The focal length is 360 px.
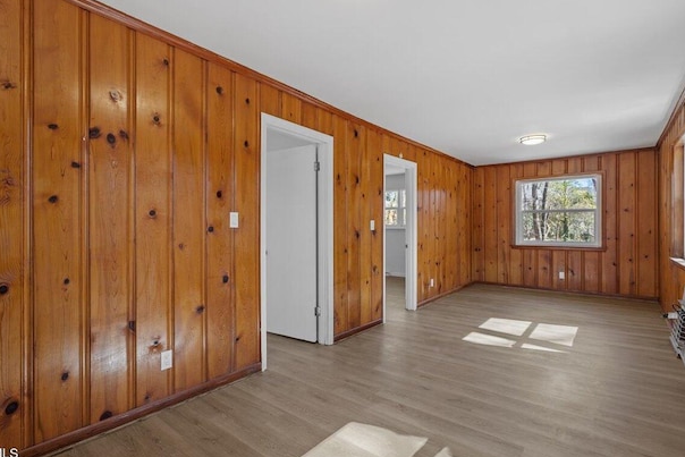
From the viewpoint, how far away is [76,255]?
192cm

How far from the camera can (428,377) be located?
2796 millimetres

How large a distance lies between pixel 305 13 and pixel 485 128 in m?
3.06

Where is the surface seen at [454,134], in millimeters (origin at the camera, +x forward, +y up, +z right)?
(4680, 1225, 1456)

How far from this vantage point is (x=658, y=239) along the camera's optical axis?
5.38 meters

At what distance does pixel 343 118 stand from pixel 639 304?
516cm

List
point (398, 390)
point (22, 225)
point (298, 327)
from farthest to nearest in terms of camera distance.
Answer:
point (298, 327) → point (398, 390) → point (22, 225)

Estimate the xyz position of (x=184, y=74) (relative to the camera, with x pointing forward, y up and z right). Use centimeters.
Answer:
(241, 103, -106)

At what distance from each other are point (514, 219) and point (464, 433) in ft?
17.9

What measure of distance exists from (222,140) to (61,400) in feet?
5.99

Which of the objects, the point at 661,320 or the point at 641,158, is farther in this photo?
the point at 641,158

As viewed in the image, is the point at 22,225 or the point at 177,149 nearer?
the point at 22,225

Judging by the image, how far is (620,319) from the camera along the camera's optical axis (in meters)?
4.47

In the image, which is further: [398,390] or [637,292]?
[637,292]

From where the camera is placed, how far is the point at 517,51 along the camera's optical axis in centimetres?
248

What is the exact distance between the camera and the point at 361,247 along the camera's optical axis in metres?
4.02

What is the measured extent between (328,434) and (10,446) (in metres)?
1.55

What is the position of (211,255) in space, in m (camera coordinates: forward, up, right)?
(2.56, -0.20, -0.94)

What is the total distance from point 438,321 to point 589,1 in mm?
3423

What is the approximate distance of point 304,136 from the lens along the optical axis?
3314 mm

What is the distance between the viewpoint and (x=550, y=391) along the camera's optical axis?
2.53 meters

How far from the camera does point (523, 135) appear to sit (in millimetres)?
4692

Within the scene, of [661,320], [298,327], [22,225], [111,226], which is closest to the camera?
[22,225]
